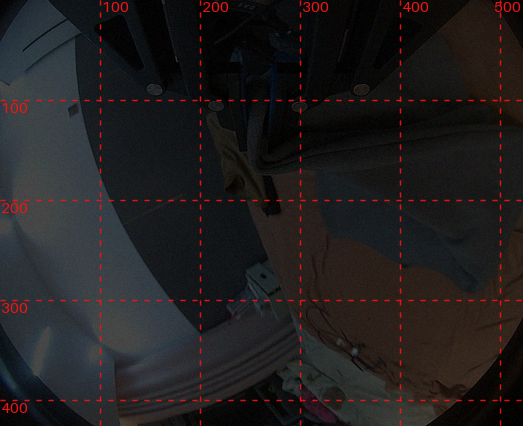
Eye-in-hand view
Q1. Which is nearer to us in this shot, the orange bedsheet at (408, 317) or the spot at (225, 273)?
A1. the orange bedsheet at (408, 317)

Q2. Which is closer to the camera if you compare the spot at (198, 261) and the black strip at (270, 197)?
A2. the black strip at (270, 197)

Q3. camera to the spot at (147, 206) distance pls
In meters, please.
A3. 1.274 metres

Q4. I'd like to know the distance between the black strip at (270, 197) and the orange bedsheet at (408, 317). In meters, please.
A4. 0.503 metres

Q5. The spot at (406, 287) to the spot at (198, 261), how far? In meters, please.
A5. 1.460 metres

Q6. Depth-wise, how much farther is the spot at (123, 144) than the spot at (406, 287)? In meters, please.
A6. 0.830 metres

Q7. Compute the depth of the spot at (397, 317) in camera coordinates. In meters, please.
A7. 0.330 metres

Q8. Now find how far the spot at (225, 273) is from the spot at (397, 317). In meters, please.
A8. 1.461 metres

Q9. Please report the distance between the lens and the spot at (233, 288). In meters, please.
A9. 1.648 metres

